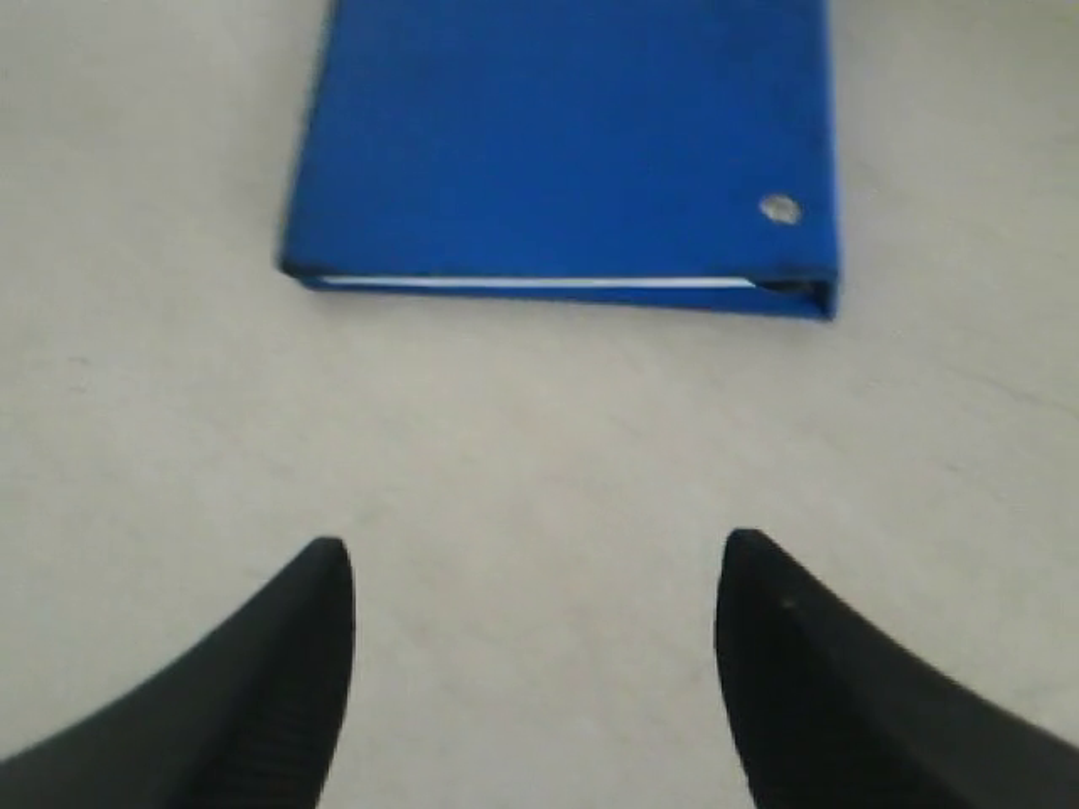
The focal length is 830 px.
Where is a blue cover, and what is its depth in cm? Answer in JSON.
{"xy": [585, 150], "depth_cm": 22.3}
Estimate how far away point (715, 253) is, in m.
0.20
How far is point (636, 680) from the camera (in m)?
0.19
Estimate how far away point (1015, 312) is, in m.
0.21
